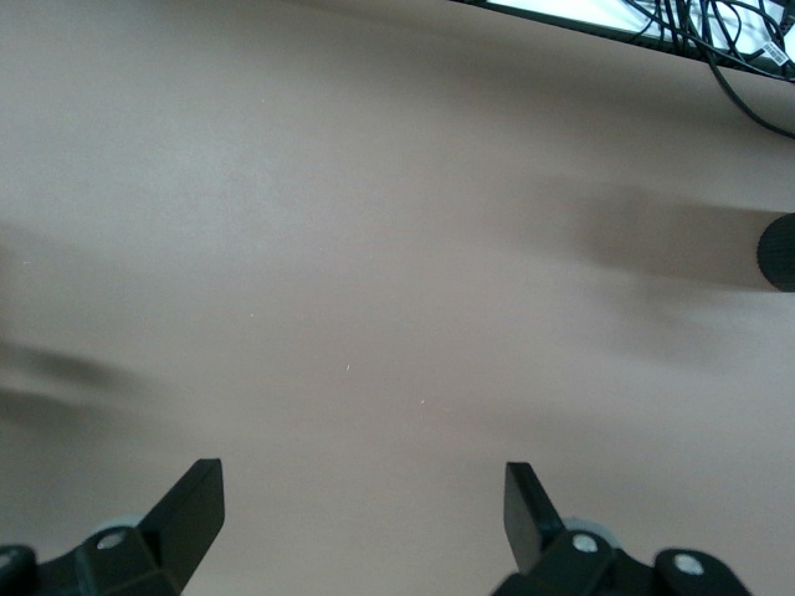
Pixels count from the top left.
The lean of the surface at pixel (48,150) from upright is 90°.
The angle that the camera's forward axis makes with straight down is 2°.
